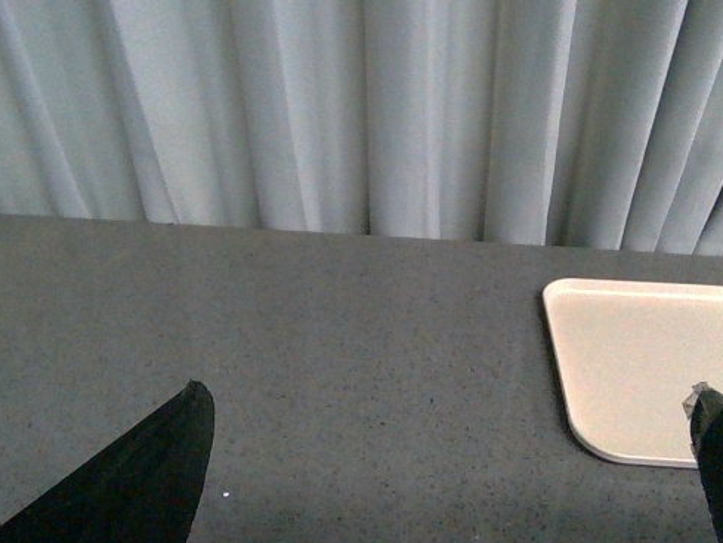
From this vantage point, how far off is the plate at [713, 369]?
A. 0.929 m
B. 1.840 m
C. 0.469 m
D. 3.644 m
C
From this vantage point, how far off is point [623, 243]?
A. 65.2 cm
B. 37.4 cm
A
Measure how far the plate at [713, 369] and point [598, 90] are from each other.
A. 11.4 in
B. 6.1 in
A
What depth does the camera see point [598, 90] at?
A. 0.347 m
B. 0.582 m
B
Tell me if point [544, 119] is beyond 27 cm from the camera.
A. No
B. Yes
B
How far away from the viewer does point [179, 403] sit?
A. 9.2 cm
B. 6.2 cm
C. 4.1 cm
A
